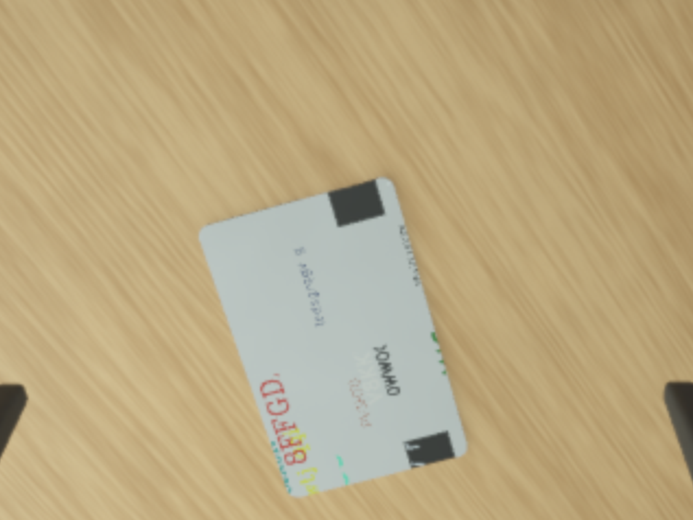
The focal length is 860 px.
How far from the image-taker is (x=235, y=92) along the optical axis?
219 mm

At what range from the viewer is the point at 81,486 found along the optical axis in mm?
259

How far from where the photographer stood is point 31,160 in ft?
0.742

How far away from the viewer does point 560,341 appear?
24.0 centimetres
